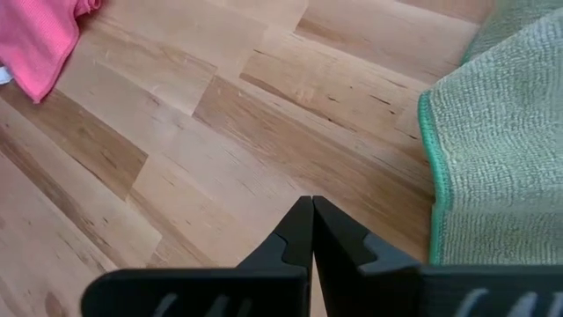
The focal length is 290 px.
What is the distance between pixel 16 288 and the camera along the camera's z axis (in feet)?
0.84

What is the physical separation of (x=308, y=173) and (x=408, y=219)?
6.6 cm

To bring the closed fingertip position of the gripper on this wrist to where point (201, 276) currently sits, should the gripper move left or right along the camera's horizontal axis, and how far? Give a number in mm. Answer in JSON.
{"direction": "left", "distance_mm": 21}

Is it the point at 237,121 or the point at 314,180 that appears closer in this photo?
the point at 314,180

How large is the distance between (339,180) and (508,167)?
3.39 inches

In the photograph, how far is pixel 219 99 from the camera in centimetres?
22.0

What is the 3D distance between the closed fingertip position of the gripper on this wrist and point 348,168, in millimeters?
77

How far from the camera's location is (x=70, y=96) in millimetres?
277

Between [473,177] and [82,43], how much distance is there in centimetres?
35.4

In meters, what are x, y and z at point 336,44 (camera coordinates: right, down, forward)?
(0.035, -0.079, 0.197)

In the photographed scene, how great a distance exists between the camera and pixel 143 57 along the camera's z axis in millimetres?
254

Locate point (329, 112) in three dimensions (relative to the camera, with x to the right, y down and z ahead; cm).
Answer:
(2.9, -3.1, 19.0)

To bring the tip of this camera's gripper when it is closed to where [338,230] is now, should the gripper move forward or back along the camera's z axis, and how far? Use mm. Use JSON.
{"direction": "back", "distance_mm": 33}

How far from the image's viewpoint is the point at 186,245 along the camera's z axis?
208 mm

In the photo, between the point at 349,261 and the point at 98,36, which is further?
the point at 98,36

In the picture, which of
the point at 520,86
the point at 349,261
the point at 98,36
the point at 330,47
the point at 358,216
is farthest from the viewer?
the point at 98,36

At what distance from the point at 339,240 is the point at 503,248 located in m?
0.12

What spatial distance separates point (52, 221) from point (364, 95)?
0.954 feet

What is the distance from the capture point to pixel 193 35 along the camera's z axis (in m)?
0.24

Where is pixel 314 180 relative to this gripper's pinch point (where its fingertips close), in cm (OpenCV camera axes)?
(0.8, -0.5, 7.6)

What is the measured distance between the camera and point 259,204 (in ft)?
0.64

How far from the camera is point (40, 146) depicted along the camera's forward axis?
28.0 cm

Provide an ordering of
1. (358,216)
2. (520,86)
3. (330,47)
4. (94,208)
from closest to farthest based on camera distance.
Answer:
(520,86)
(358,216)
(330,47)
(94,208)

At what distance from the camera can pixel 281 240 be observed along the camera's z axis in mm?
70

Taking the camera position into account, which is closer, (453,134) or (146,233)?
(453,134)

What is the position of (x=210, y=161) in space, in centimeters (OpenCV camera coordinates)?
(-5.6, 0.2, 21.3)

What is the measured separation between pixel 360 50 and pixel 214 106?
4.49 inches
